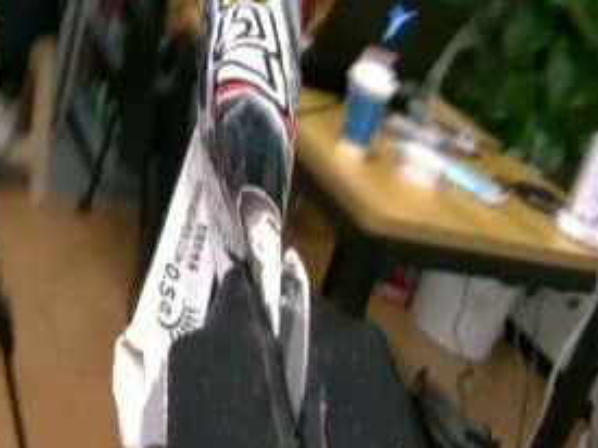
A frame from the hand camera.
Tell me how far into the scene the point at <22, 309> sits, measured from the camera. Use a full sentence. The estimated depth of the point at <22, 309> from the camera is 6.4 ft.
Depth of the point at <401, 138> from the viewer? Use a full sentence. The camera is separated from the point at <401, 138> by 5.4 ft.
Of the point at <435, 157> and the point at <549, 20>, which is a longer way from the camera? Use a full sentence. Comparing the point at <435, 157> with the point at <549, 20>, the object at greater depth is the point at <549, 20>.
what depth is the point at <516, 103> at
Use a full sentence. In this image, the depth of the point at <516, 103> is roughly 8.2 ft.
